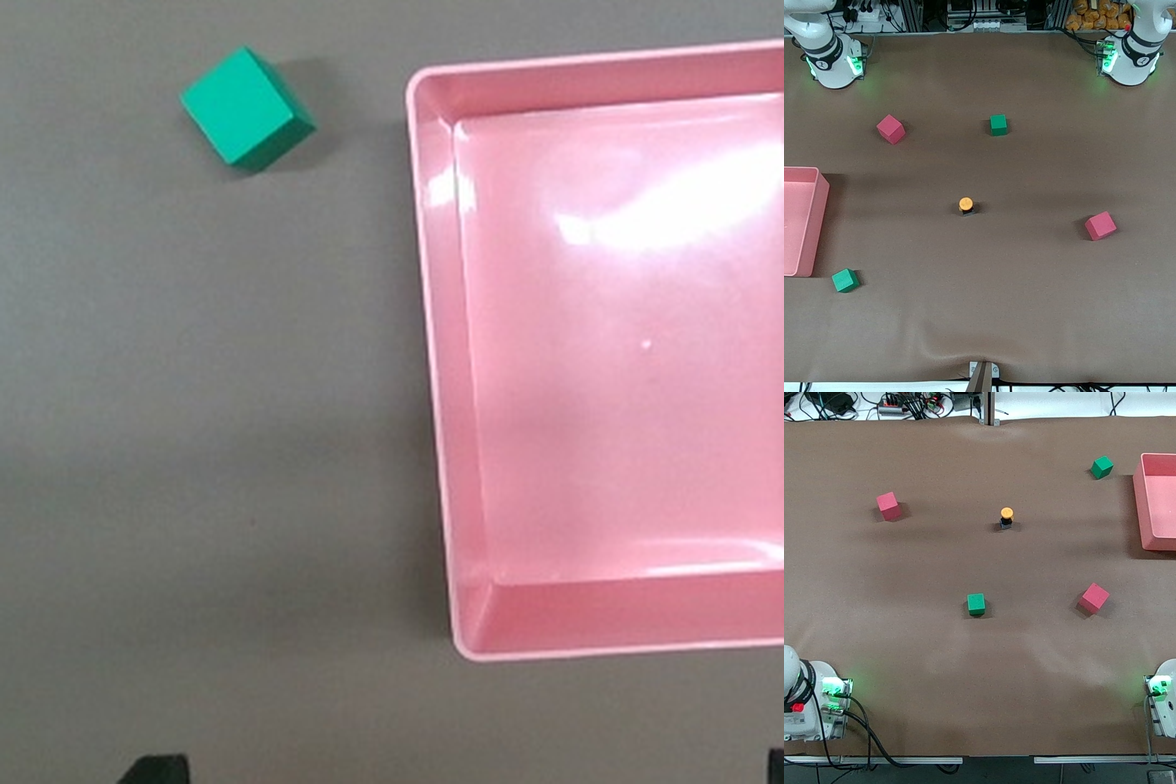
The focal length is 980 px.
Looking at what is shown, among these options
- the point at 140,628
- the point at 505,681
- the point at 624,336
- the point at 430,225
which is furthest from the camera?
the point at 140,628

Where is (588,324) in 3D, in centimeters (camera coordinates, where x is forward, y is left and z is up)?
(60.3, -12.4, 4.3)

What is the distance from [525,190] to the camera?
60.0 centimetres

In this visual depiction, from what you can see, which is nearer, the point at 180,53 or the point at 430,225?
the point at 430,225

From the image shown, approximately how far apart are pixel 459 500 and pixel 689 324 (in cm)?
18.0

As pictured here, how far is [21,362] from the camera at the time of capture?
26.80 inches

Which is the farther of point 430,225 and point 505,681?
point 505,681

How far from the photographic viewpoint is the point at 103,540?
0.687 meters

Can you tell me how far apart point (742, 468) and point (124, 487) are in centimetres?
40.5

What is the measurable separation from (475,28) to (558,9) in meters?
0.052

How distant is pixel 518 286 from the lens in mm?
609

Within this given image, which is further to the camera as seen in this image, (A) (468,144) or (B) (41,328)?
(B) (41,328)

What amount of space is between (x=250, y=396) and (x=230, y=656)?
17.9cm

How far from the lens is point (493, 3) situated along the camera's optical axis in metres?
0.590

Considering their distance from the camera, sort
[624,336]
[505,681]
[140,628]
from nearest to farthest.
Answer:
[624,336]
[505,681]
[140,628]

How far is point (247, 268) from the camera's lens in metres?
0.642

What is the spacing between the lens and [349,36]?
610 mm

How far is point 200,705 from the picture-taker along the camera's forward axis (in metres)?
0.690

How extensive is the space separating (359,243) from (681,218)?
20.2 cm

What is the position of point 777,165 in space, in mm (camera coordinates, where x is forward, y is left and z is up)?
(566, -234, 138)

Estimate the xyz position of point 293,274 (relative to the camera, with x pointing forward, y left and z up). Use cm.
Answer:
(63.7, 6.0, 7.5)

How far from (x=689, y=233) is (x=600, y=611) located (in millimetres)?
238

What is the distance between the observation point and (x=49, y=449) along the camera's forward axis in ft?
2.248
